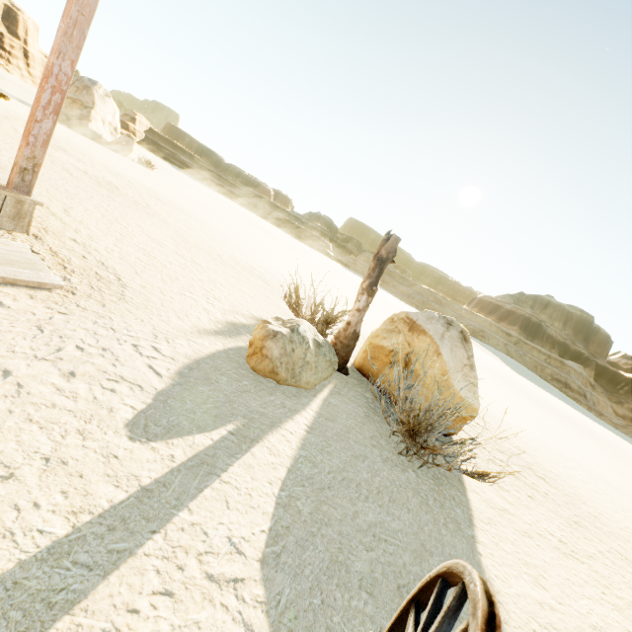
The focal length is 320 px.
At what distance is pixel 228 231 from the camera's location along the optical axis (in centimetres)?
1606

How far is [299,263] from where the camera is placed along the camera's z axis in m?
22.2

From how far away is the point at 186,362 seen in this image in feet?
9.99

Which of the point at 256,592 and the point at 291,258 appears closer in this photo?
the point at 256,592

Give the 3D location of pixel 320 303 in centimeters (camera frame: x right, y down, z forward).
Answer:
(8, -23, 579)

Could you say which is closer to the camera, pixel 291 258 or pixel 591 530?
pixel 591 530

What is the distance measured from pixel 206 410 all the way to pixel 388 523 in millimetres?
1707

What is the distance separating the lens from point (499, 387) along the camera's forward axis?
17.4m

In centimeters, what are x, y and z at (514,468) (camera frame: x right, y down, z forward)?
(351, 269, 557)

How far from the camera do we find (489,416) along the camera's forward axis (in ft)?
28.3

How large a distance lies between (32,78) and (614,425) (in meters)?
152

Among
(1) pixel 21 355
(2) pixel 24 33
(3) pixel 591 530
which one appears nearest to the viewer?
(1) pixel 21 355

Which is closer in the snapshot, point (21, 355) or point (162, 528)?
point (162, 528)

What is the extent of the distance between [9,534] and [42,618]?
357 mm

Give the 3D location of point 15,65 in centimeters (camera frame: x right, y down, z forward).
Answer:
(-6619, -5511, 6956)

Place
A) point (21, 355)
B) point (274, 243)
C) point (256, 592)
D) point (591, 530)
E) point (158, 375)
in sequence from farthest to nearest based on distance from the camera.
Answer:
point (274, 243) > point (591, 530) > point (158, 375) > point (21, 355) > point (256, 592)

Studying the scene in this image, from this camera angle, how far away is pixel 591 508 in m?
5.86

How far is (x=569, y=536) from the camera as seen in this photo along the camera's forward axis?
414 cm

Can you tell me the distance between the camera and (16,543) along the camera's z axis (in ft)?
4.07

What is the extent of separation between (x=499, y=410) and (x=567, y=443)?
12.9 ft

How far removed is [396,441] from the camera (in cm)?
391

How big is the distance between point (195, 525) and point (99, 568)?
0.45 m

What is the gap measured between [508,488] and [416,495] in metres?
2.41
